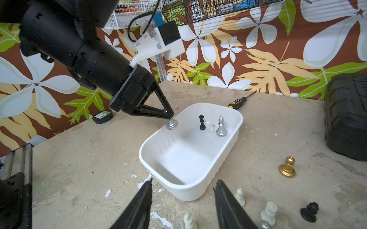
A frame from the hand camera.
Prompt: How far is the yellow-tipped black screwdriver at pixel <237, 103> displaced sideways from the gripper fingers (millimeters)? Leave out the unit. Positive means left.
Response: -183

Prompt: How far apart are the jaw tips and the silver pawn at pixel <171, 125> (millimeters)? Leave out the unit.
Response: 169

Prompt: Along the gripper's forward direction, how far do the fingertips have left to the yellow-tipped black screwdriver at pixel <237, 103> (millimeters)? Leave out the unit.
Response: 349

